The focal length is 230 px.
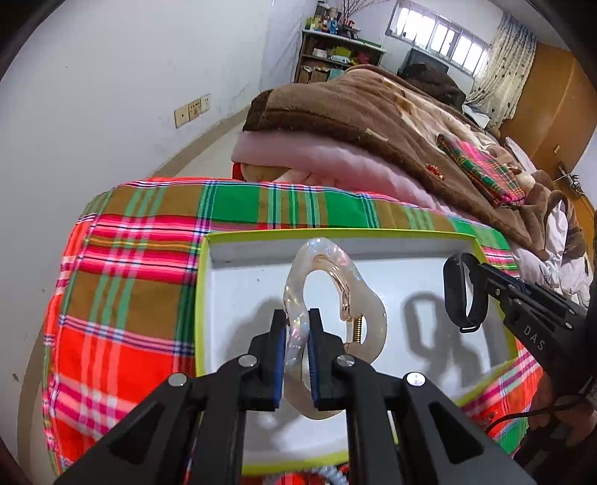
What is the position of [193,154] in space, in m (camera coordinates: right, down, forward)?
(-0.512, -0.514, 0.989)

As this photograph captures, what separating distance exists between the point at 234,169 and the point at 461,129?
986 mm

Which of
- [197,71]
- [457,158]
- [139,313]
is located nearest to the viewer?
[139,313]

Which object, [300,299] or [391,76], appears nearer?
[300,299]

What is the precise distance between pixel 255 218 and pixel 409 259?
0.505 ft

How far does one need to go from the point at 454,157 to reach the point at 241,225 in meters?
0.637

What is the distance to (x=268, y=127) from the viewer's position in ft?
1.083

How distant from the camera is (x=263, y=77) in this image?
1.217 m

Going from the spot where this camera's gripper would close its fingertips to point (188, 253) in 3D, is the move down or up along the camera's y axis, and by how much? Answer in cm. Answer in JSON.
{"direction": "up", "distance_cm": 3.7}

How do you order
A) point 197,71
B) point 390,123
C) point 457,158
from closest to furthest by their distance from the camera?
1. point 390,123
2. point 457,158
3. point 197,71

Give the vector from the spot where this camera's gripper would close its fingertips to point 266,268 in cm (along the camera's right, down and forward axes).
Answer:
(-2.3, -2.6, 4.9)

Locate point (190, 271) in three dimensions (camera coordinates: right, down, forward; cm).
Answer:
(-8.2, 1.1, 16.7)

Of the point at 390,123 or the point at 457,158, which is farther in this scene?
the point at 457,158

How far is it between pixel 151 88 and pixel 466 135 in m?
1.279

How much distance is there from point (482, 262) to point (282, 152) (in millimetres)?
325

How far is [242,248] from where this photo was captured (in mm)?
167

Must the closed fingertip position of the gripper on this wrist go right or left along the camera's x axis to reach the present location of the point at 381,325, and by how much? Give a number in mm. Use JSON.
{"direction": "right", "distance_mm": 41}

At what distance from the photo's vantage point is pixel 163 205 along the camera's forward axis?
19.3 cm

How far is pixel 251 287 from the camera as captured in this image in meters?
0.170

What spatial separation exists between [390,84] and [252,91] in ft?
3.018

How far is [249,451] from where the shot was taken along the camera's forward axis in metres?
0.104

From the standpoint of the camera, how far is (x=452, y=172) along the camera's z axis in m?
0.432

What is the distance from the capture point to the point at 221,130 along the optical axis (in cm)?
111.4

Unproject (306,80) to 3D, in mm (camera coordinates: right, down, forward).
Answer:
(106, -1655, 1676)

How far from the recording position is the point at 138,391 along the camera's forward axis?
0.356 ft

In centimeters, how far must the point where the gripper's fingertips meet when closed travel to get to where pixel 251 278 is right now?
5.7

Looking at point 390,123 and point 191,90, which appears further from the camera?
point 191,90
